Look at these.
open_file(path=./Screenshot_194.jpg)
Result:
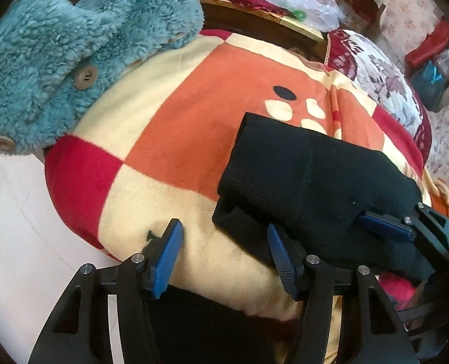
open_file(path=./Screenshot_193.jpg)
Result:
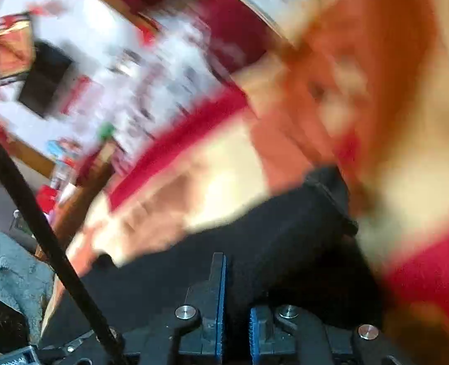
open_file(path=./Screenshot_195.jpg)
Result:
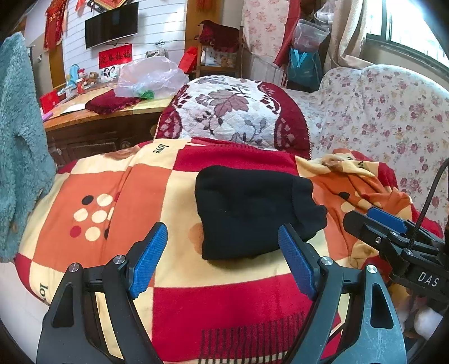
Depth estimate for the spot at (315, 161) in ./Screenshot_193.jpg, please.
0.215m
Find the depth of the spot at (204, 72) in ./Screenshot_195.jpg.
1.270m
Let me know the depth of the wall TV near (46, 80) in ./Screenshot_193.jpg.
1.735m
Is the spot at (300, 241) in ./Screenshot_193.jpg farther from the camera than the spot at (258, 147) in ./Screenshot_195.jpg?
no
